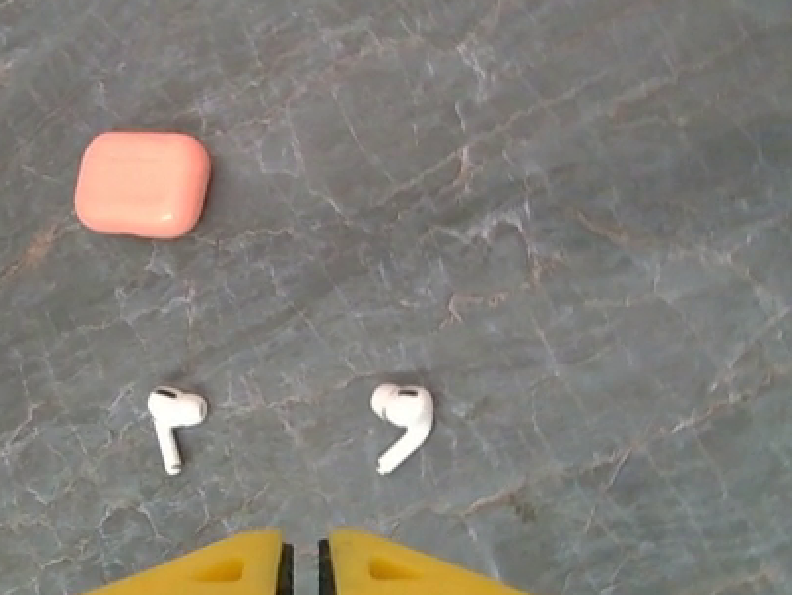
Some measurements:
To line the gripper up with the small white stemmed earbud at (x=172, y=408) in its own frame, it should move 0.052 meters left and 0.104 meters down.
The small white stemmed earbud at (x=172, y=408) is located 0.211 meters from the end effector's fingertips.
